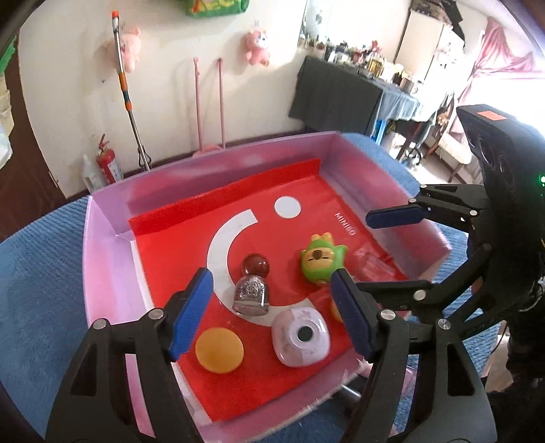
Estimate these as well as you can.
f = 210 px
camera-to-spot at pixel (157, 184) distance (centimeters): 18
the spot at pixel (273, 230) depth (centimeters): 24
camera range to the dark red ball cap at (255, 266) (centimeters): 18
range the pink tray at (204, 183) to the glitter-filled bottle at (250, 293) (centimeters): 12
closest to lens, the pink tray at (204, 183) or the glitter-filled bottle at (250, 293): glitter-filled bottle
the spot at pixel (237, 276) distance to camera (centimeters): 19
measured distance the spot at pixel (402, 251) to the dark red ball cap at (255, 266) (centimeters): 19
